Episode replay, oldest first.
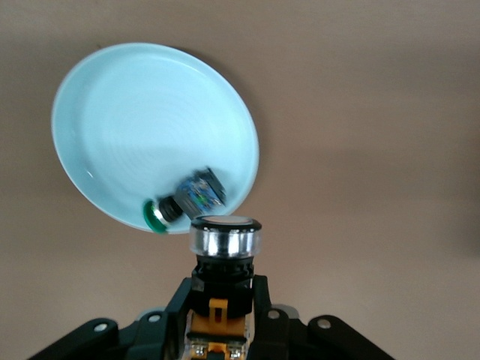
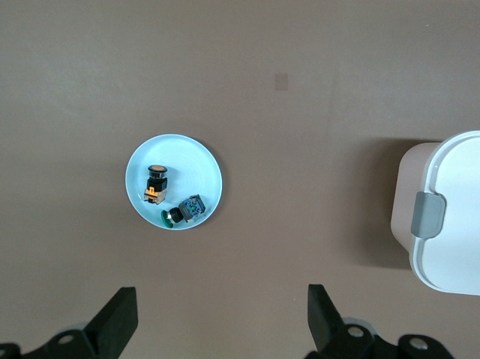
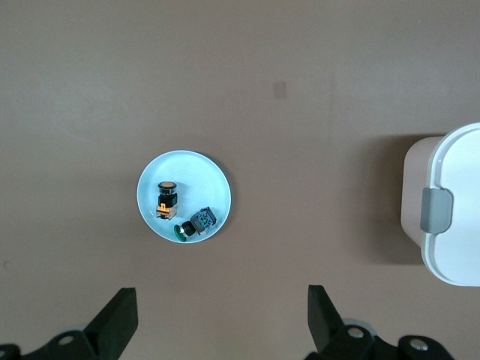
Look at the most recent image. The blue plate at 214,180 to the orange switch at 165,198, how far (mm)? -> Roughly 98 millimetres.
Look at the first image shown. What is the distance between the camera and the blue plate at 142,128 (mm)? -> Roughly 274 millimetres.
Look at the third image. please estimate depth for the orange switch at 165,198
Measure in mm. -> It's about 547 millimetres away.
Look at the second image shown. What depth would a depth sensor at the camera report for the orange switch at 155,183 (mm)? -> Around 531 millimetres.
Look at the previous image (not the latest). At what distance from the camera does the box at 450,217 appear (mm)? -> Estimated at 407 millimetres.
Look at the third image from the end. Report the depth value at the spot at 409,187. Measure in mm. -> 305 millimetres or so.
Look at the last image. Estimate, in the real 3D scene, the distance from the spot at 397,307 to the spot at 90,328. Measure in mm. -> Just about 642 millimetres.
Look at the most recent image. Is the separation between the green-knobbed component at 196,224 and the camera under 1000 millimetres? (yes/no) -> yes
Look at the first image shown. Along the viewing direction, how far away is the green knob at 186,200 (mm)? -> 280 millimetres, roughly.
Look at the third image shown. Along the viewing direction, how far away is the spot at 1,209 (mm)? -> The depth is 612 millimetres.
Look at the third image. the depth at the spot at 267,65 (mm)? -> The depth is 527 millimetres.
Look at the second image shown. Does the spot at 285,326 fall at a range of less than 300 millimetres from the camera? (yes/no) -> no
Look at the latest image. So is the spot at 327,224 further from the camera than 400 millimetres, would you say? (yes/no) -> yes
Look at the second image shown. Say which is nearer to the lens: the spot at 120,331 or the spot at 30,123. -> The spot at 120,331 is closer.
